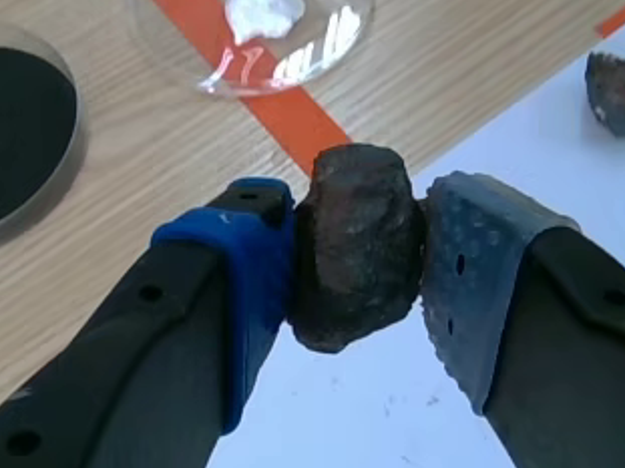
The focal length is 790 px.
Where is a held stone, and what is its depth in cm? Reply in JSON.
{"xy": [356, 244], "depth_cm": 12.4}
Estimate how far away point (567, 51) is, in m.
0.274
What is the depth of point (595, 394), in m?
0.092
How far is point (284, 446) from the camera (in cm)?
21.8
